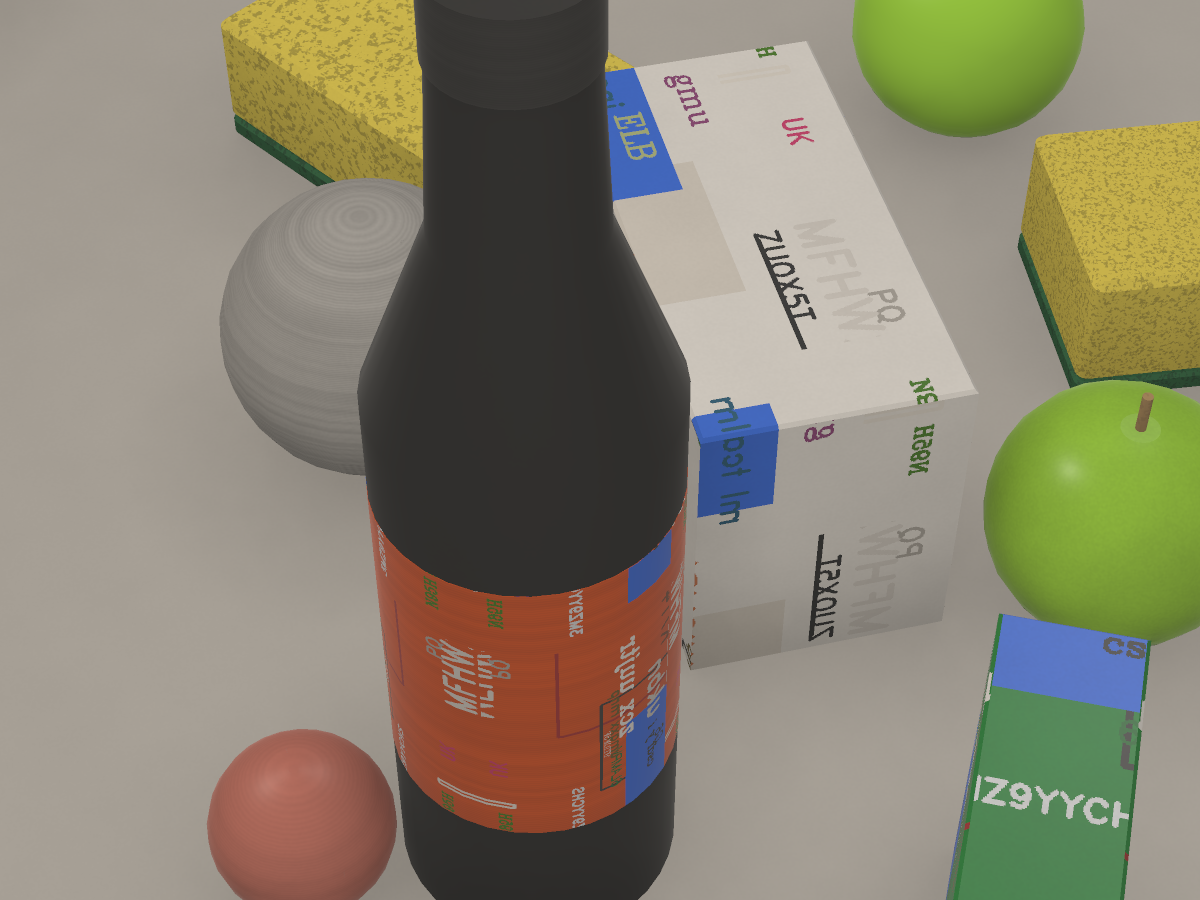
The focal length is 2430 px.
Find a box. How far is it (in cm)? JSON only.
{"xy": [791, 356], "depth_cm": 52.5}
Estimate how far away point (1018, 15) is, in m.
0.654
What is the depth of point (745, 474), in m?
0.520
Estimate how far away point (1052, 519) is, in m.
0.538
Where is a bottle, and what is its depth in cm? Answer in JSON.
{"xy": [527, 479], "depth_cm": 41.4}
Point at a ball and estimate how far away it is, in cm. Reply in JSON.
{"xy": [302, 819], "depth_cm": 49.5}
